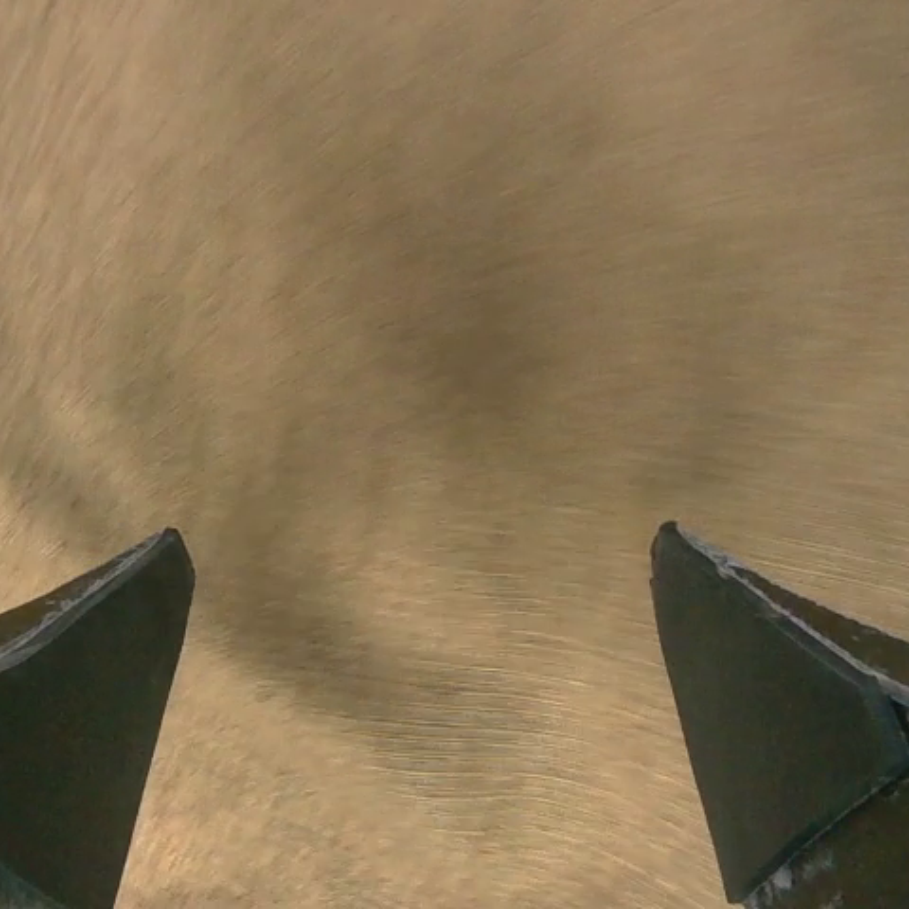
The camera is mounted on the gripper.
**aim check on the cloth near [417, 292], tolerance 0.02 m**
Yes.

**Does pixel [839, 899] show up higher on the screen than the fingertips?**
No.

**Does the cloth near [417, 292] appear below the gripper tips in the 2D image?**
No.

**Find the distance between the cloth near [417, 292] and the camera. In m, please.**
0.180 m.

